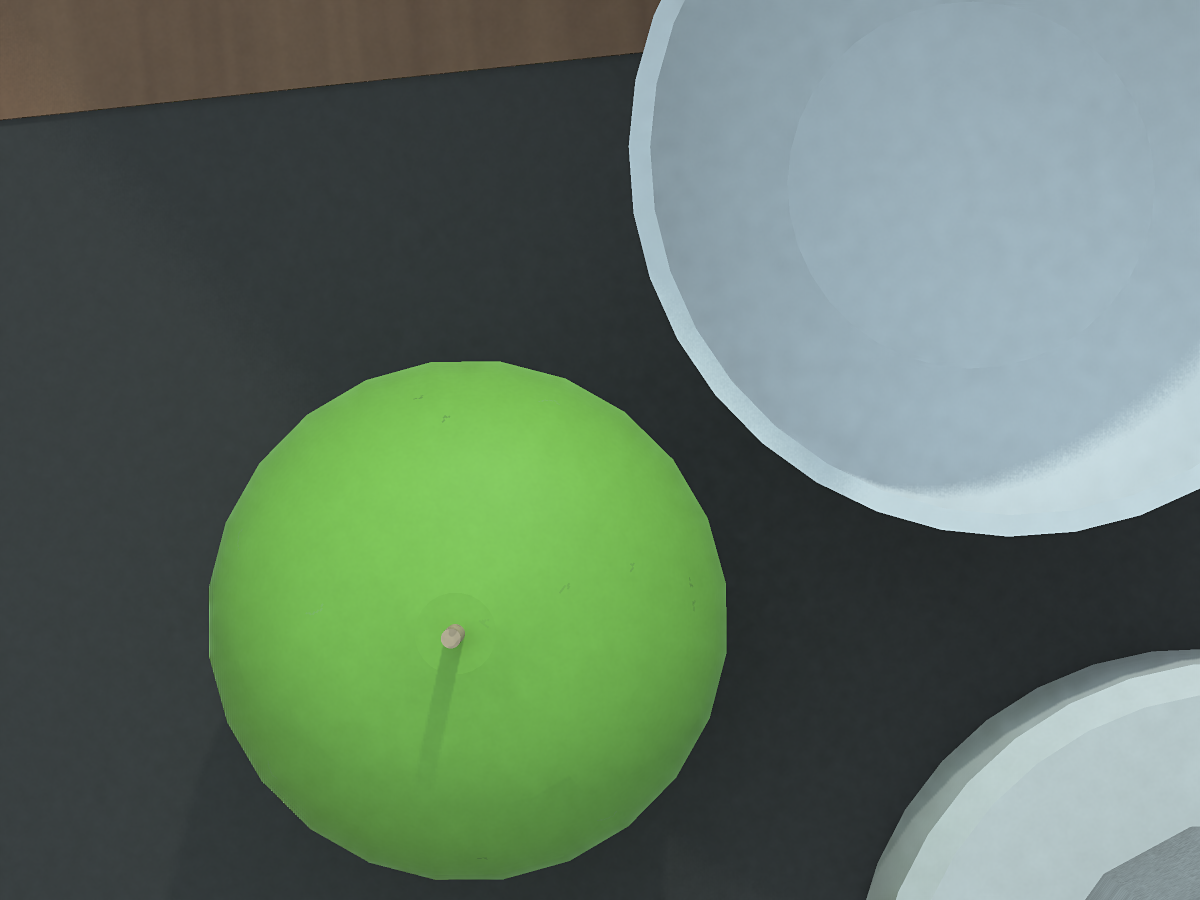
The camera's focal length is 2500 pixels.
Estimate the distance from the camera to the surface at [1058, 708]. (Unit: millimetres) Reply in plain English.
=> The surface at [1058, 708] has a depth from the camera of 364 millimetres.
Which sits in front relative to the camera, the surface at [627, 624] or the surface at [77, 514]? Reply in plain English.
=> When the surface at [627, 624] and the surface at [77, 514] are compared by distance to the camera, the closer is the surface at [627, 624].
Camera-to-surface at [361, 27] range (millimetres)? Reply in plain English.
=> The camera is separated from the surface at [361, 27] by 394 millimetres.
